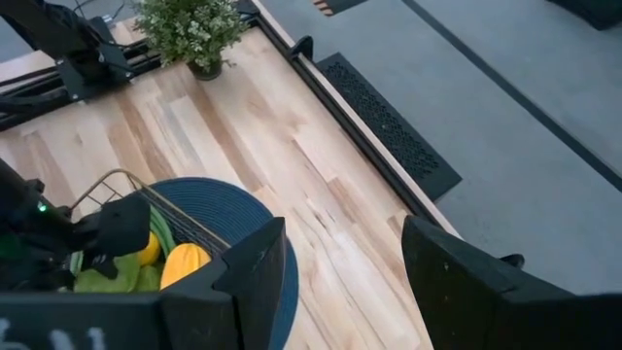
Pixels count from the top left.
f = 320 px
[request] So how far away from us is the surface at (x=578, y=77) in this picture?
1: 134 cm 2: 95 cm 3: 190 cm 4: 67 cm
[reply] 3: 190 cm
[request] The surface at (x=557, y=147) or the surface at (x=38, y=216): which one is farther away from the camera?
1: the surface at (x=557, y=147) 2: the surface at (x=38, y=216)
[reply] 1: the surface at (x=557, y=147)
[request] How far does the camera sit from the surface at (x=570, y=212)?
1: 151 cm 2: 74 cm
[reply] 1: 151 cm
[request] The surface at (x=394, y=167) from the surface at (x=532, y=197), distance?
1: 132 cm 2: 68 cm
[reply] 1: 132 cm
